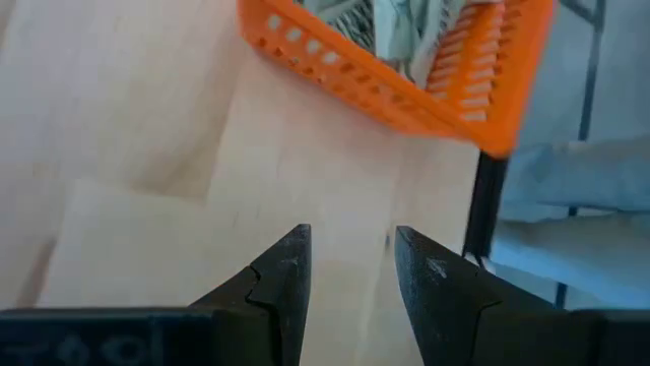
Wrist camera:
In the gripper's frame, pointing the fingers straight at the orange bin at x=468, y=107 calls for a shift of 4.9cm right and 4.0cm up.
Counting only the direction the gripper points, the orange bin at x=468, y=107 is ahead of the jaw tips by 4.3cm.
